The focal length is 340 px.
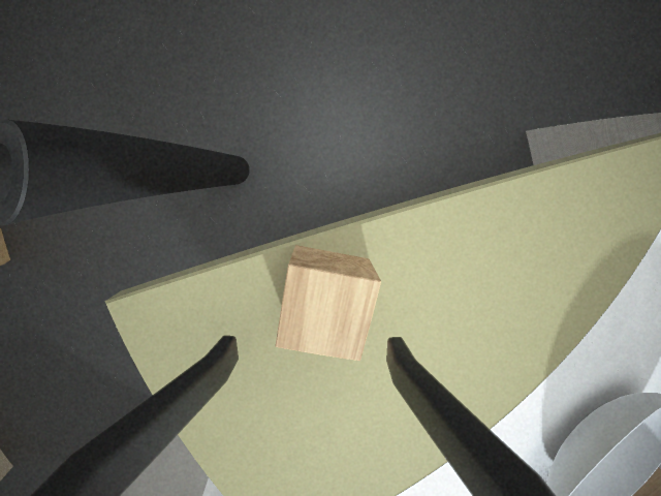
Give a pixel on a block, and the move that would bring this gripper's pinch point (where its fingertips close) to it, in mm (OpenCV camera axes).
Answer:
[327, 303], offset (7, -16, 33)

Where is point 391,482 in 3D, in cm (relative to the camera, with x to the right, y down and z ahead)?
(6.0, 22.7, 26.6)

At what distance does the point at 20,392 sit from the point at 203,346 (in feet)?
6.80

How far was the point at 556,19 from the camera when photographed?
88.3 cm

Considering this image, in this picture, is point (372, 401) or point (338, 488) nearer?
point (372, 401)

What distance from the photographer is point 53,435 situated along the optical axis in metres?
1.26

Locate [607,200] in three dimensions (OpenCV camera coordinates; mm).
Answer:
(233, -39, 212)

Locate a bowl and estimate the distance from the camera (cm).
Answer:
(602, 440), 19.2 cm

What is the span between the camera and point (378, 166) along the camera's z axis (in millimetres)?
1007

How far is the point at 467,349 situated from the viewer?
0.771 ft

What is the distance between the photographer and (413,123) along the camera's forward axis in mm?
979

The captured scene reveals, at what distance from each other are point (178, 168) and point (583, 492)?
0.74 m

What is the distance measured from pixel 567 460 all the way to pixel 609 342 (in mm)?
122

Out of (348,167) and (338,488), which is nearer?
(338,488)

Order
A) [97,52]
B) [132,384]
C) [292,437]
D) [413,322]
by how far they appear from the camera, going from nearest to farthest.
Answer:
[413,322]
[292,437]
[97,52]
[132,384]

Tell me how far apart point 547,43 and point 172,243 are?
5.073 feet

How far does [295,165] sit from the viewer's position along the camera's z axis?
3.283ft

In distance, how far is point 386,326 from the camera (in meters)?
0.23

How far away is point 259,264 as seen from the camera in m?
0.22
